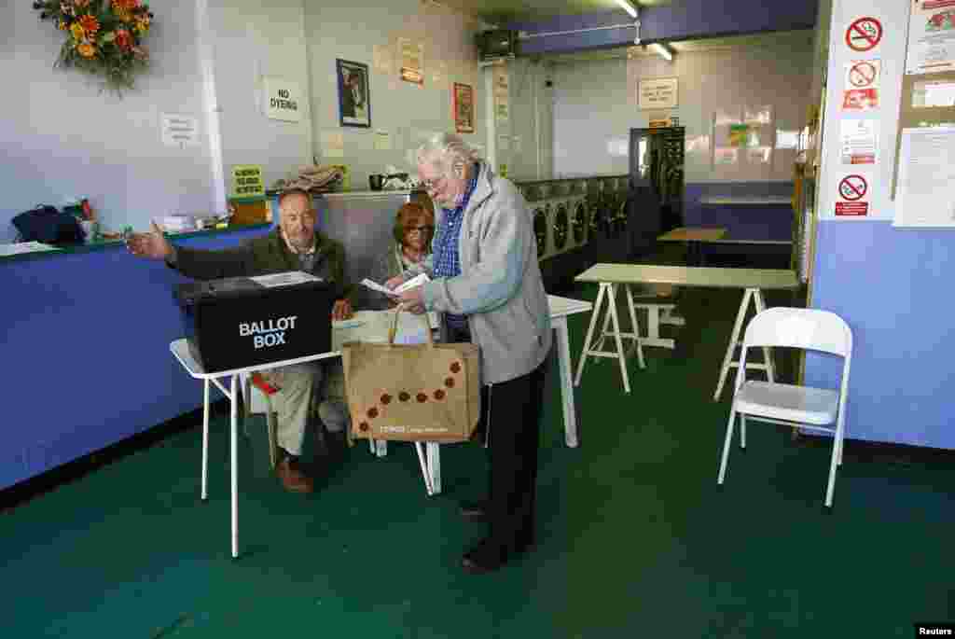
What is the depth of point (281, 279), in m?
2.605
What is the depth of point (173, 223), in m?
4.027
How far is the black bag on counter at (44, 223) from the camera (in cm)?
338.5
